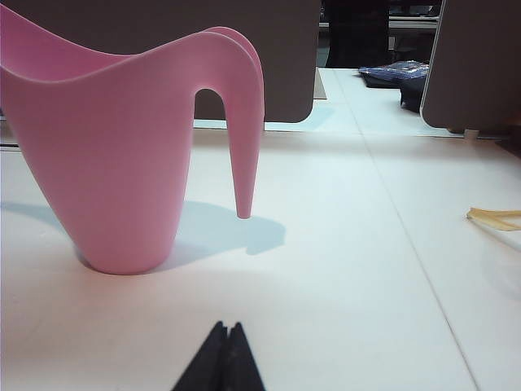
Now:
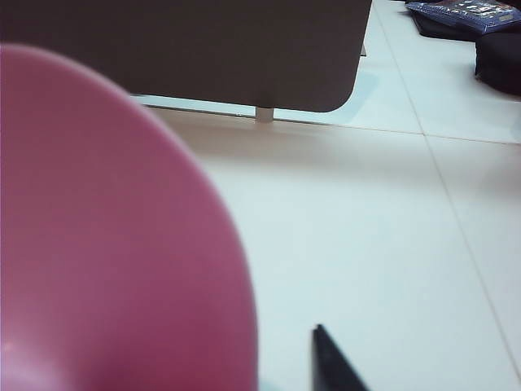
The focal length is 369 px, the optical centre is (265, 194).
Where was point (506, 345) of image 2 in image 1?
[395, 206]
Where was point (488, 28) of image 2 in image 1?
[412, 78]
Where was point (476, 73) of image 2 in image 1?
[401, 104]
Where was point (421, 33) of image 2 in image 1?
[367, 86]
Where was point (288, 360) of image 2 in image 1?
[279, 212]
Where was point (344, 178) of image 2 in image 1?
[310, 153]
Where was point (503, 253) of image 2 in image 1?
[401, 177]
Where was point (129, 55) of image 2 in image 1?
hidden
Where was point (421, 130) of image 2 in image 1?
[360, 132]
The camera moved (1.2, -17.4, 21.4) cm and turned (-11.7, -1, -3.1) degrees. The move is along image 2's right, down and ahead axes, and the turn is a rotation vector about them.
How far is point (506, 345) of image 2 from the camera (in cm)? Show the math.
Match in image 1: (395, 206)
Lens distortion: small
Corrected for the turn = (395, 206) rotated by (11.7, 1, 3.1) degrees = (405, 137)
Shift in y = 137 - 345 = -208 px
Pixels from centre = 137 - 194 = -57 px
Depth = (focal length * move down - pixels from centre * move ahead) / shift = (369 * (-17.4) - (-57) * 21.4) / (-208) = (-6420.6 - (-1219.8)) / (-208) = -5200.8 / (-208) = 25.0 cm
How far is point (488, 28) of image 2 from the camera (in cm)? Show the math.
Match in image 1: (412, 78)
Lens distortion: small
Corrected for the turn = (412, 78) rotated by (11.7, 1, 3.1) degrees = (442, -4)
Shift in x = 442 - 488 = -46 px
Pixels from centre = 442 - 265 = 177 px
Depth = (focal length * move right - pixels from centre * move ahead) / shift = (369 * 1.2 - 177 * 21.4) / (-46) = (442.8 - 3787.8) / (-46) = -3345 / (-46) = 72.7 cm
